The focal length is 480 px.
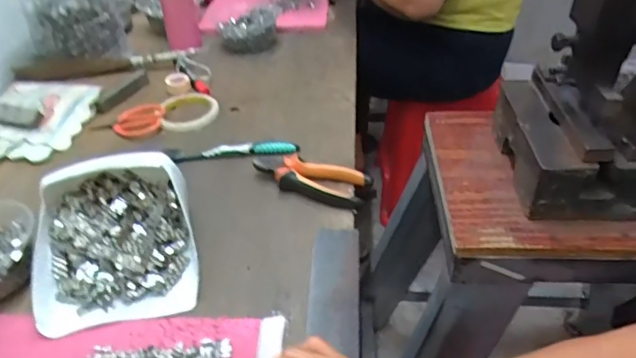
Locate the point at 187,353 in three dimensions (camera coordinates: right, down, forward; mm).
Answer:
(-113, 151, 418)

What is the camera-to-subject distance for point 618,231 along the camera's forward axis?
57.3 cm

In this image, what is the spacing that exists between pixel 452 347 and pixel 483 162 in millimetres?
259

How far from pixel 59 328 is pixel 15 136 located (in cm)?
39.0

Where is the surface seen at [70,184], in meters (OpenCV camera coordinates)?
(-0.276, 0.007, 0.540)

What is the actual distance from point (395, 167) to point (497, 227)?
3.153 feet

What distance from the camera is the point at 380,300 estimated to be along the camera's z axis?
1.14m

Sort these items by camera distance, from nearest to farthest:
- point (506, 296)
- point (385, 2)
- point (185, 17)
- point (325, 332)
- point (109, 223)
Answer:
point (325, 332) → point (109, 223) → point (506, 296) → point (185, 17) → point (385, 2)

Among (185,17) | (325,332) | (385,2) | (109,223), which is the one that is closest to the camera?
(325,332)

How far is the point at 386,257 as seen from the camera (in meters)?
0.98

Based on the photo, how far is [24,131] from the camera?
28.23 inches

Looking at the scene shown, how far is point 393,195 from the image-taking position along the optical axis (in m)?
1.57

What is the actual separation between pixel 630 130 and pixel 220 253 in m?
0.51

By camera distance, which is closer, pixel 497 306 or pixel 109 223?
pixel 109 223

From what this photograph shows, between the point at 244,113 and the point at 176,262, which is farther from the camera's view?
the point at 244,113

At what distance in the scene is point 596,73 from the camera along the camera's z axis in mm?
554

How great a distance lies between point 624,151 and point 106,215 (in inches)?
22.53

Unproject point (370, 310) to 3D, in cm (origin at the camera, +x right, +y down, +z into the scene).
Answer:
(12.4, 31.1, 114.2)

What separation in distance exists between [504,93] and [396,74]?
64.7cm

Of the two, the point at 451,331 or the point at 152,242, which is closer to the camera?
the point at 152,242

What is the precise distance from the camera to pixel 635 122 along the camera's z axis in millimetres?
579

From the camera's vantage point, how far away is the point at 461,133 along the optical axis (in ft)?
2.49

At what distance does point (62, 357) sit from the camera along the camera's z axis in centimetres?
42.8
